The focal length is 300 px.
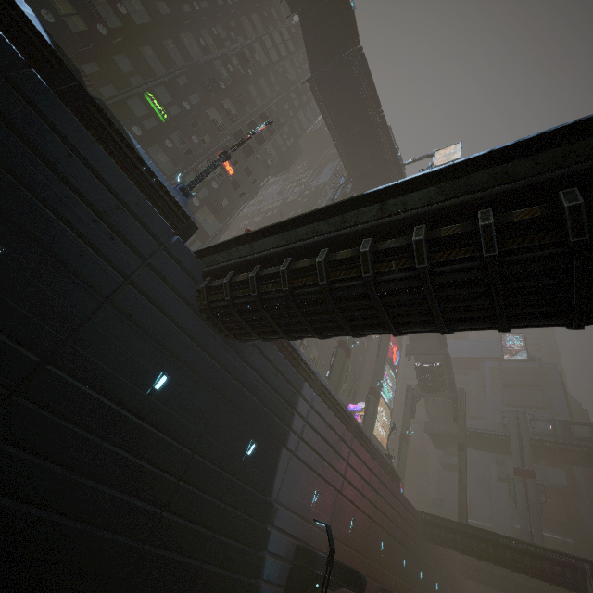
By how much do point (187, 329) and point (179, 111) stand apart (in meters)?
21.7

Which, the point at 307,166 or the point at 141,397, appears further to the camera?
the point at 307,166

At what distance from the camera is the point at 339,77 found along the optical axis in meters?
28.2

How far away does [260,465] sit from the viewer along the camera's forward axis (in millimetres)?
14055

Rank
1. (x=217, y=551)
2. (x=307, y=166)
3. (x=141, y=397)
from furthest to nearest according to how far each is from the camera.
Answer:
(x=307, y=166) > (x=217, y=551) > (x=141, y=397)

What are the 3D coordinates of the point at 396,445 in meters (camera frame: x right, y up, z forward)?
(23.47, -35.05, 69.88)

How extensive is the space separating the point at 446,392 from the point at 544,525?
2336cm

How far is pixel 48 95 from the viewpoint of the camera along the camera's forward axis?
8742 millimetres

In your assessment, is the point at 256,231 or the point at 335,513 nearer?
the point at 256,231

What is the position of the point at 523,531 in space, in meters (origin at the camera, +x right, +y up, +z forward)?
(26.23, -27.08, 34.19)

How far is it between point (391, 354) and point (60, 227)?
2276 inches

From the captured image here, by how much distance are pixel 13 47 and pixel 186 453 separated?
13498 millimetres

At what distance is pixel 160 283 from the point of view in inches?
428

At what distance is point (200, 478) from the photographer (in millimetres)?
11234

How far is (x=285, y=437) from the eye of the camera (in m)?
15.4

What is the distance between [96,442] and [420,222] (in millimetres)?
10872

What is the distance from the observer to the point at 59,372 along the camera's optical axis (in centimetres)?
823

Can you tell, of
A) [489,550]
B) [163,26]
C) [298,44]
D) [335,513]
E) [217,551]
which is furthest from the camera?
[298,44]

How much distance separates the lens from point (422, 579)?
29844 mm

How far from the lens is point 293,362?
17.5 m

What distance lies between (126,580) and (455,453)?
65165 millimetres

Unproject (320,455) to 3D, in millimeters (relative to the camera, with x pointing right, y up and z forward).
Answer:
(1417, -9530, 17781)
